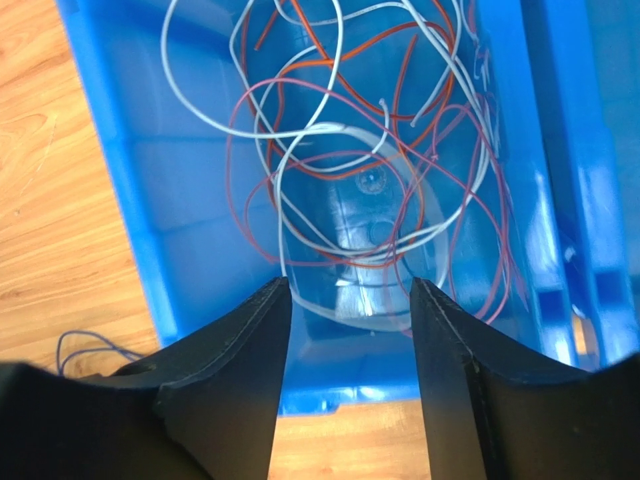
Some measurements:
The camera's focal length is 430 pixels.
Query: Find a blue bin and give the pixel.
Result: (x=130, y=150)
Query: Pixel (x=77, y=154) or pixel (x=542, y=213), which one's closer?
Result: Pixel (x=542, y=213)
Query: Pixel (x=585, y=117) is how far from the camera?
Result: Roughly 0.114 m
